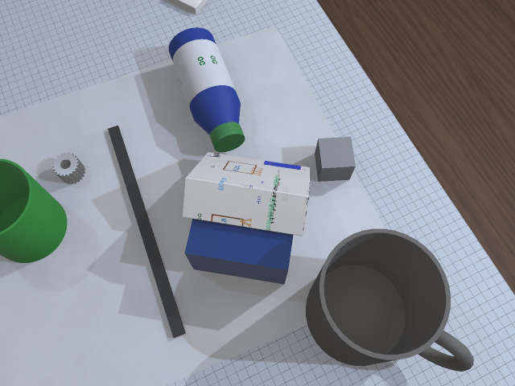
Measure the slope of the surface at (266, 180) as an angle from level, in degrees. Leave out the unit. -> 49
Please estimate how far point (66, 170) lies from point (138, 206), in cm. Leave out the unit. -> 7
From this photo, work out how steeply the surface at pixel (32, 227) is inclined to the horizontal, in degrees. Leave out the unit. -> 90
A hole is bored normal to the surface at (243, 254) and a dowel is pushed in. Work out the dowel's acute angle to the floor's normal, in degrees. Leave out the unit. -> 0
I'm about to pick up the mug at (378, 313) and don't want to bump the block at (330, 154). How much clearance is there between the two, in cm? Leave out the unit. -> 8
